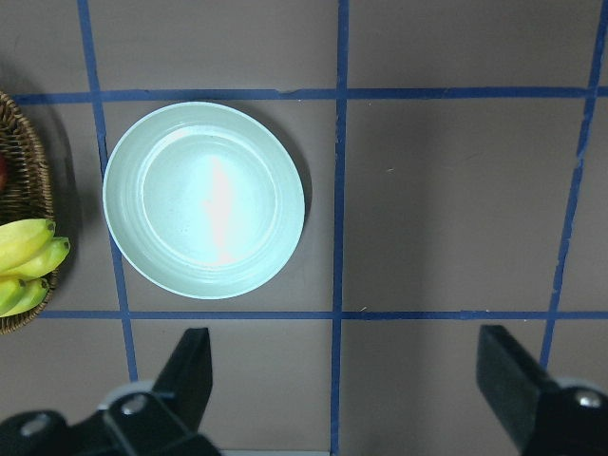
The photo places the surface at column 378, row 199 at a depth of 456 mm.
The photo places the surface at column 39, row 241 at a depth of 384 mm.
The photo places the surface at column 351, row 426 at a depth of 540 mm.
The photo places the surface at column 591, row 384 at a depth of 513 mm.
